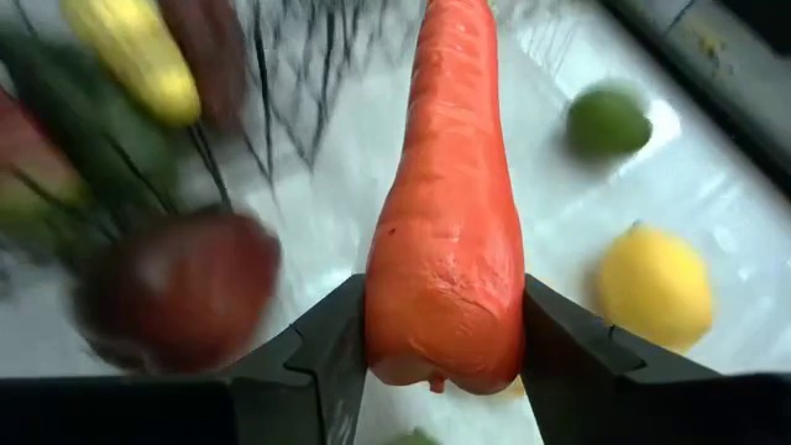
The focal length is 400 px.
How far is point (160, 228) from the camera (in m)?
0.148
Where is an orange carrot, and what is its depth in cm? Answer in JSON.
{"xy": [446, 258], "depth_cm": 8.8}
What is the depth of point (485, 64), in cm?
13.2
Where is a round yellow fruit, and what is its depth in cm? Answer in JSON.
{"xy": [655, 289], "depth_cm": 21.1}
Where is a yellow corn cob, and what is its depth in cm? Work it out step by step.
Pixel: (119, 25)
Edge pixels: (114, 74), (164, 27)
Size in the image = sqrt((164 - 114)^2 + (74 - 27)^2) = 69 px
Physical size: about 3.9 cm
Depth = focal length * physical size / size in the image = 400 * 3.9 / 69 = 22.6 cm
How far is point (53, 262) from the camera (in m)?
0.206
